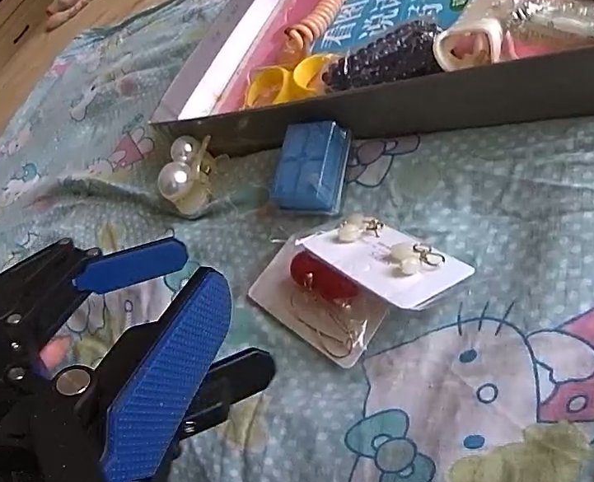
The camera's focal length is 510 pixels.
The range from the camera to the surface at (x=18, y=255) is 44 centimeters.
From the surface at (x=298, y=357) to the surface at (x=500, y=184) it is 12 centimeters.
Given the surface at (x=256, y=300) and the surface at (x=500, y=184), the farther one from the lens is the surface at (x=256, y=300).
